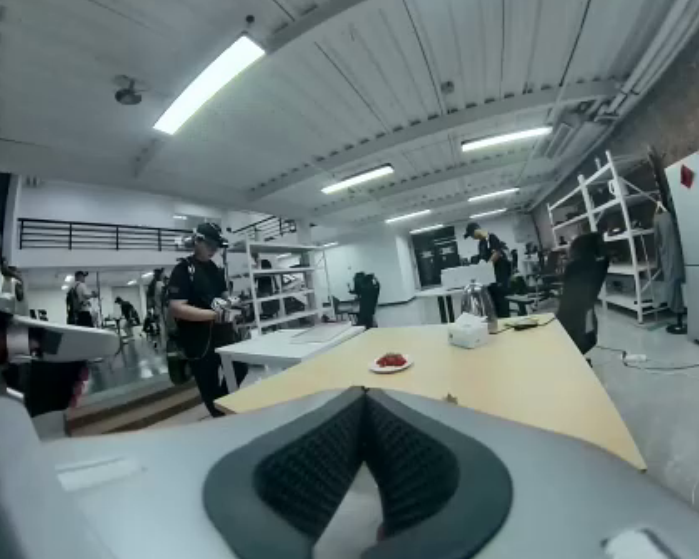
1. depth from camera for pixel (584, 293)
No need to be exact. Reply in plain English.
Measured from the camera, pixel (584, 293) is 47 inches away.
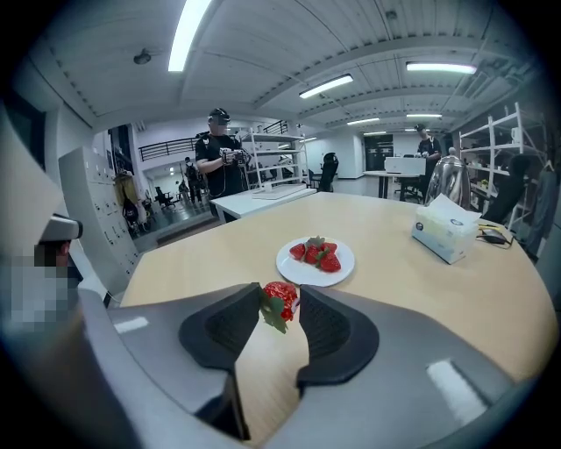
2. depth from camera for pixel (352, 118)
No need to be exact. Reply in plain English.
Measured from the camera, pixel (352, 118) is 155 inches away.
